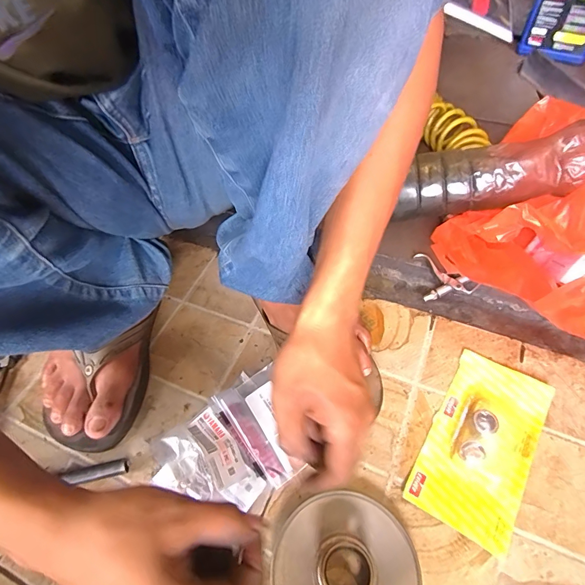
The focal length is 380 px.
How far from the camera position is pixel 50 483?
0.239 meters

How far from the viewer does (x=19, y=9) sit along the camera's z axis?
0.511 ft

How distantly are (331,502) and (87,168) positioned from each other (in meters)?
0.338

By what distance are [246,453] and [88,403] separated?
0.176 meters

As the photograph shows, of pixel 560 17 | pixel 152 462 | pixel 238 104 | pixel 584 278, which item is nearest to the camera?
pixel 238 104

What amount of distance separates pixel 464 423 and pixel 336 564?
0.178m

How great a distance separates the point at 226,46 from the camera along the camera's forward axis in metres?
0.144

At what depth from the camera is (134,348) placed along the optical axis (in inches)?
16.93

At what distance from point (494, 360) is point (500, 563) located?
0.628 feet

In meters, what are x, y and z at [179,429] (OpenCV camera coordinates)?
(-0.110, 0.134, 0.375)

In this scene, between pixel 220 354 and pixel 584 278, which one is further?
pixel 220 354

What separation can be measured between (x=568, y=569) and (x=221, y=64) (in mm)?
440

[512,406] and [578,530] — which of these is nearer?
[578,530]

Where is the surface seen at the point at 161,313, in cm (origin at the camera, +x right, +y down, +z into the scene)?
(-16.8, 2.7, 49.0)

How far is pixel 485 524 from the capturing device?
32.9cm

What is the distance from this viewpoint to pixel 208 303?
495 millimetres

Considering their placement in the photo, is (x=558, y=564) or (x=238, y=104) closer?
(x=238, y=104)

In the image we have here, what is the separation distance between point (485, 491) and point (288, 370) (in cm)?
22.2

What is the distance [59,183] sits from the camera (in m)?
0.243

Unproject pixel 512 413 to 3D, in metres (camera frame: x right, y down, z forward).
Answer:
(0.223, 0.123, 0.388)

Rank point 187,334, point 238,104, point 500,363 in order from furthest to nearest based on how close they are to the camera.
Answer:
1. point 187,334
2. point 500,363
3. point 238,104

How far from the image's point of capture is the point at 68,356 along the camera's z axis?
0.410 m

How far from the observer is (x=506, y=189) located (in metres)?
0.445
